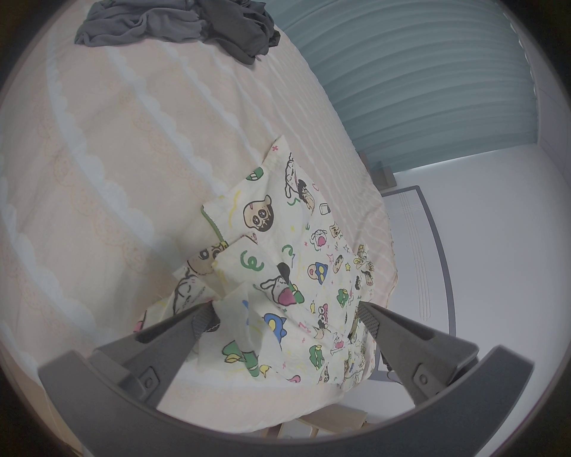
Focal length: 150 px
- Give me the depth of pixel column 163, row 263.
- It's 95 mm away.
- dist pixel column 387, row 294 to pixel column 251, row 267?
- Best guess: 754 mm.
- How far away does pixel column 321, row 323 sit from the point where this was shot?
- Close to 215 mm.
- Please determine whether pixel column 387, row 294 is closer to the camera than pixel column 410, row 175. Write 1 for yes and 0 for no.
- 1
- What depth does the camera see pixel column 385, row 142 at?
- Maybe 1230 mm.
- Range to pixel column 251, row 267?
- Roughly 131 mm.
- Please report the distance between the lens and pixel column 266, row 206.
- It's roughly 183 mm from the lens.
